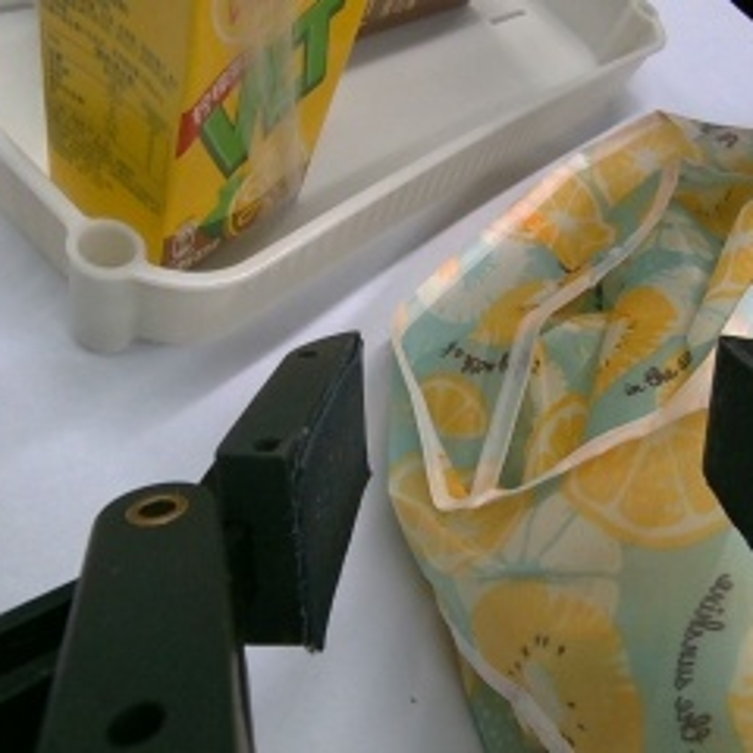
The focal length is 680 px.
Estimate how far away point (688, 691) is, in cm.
12.2
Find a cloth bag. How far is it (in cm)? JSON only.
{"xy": [704, 230], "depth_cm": 23.2}
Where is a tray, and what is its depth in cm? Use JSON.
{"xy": [472, 89], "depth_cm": 31.1}
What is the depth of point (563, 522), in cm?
14.4
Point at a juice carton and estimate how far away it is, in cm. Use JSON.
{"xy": [189, 83], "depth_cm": 13.9}
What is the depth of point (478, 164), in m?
0.263
